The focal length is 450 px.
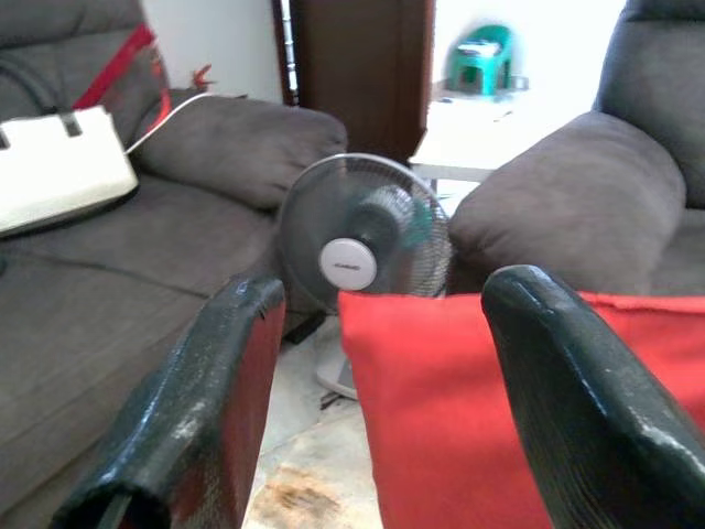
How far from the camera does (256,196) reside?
877 millimetres

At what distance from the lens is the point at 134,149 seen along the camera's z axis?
1.055m

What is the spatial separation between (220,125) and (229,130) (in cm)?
3.8

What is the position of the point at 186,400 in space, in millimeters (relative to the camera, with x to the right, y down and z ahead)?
(-22, 18, 58)

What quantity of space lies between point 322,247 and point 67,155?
540 millimetres

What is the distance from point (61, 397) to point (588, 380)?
0.732 metres

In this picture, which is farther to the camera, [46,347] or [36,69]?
[36,69]

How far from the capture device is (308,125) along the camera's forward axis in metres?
0.922

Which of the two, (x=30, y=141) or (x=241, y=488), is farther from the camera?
(x=30, y=141)

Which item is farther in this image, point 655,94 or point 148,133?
point 148,133

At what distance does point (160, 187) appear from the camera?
955 millimetres

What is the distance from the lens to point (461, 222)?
0.627m

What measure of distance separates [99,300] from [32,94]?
1.778 ft

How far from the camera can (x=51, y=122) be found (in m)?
0.854

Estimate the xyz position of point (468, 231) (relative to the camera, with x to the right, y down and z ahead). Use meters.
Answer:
(0.155, -0.040, 0.617)

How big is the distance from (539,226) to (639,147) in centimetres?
44.8

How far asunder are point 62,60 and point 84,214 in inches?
15.45

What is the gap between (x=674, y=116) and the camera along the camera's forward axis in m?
0.874

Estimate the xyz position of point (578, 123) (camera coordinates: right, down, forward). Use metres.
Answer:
(0.468, -0.289, 0.935)

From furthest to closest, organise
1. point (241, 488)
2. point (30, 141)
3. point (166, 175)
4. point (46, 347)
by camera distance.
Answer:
point (166, 175)
point (30, 141)
point (46, 347)
point (241, 488)

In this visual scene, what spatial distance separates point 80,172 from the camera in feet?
2.878

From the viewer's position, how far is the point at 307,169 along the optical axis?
0.805m

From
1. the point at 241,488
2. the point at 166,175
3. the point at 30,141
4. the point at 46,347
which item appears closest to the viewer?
the point at 241,488
